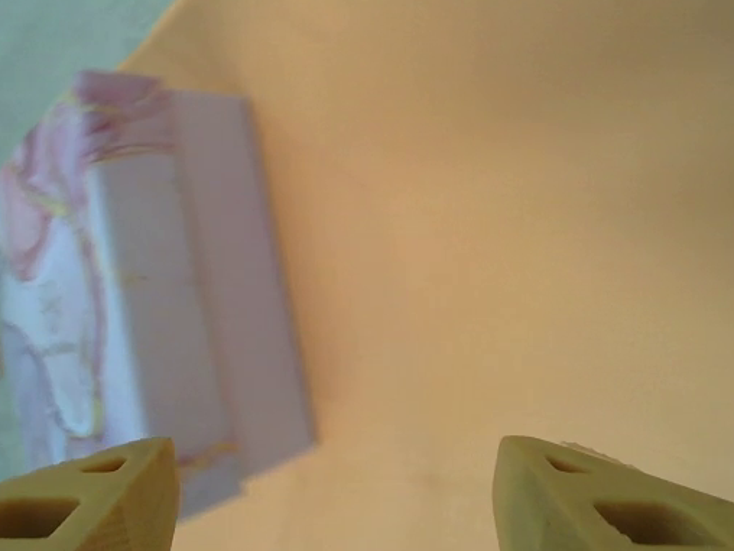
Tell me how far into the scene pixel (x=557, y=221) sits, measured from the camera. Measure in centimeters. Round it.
Approx. 15cm
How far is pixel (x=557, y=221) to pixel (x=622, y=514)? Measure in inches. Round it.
Approx. 4in
